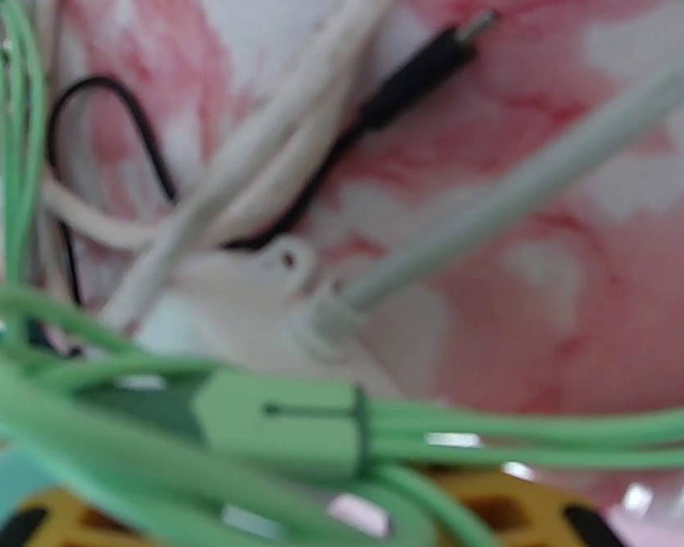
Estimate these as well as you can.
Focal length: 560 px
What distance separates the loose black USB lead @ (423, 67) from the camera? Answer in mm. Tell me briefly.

Estimated at 85 mm.

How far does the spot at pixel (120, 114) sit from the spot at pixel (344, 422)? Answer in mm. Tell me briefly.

Around 106 mm, point to point.

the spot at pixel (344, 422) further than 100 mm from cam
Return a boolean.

False

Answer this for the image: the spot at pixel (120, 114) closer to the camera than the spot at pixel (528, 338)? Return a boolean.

False

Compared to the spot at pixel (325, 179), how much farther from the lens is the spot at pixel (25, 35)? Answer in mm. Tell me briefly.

Around 21 mm deeper.

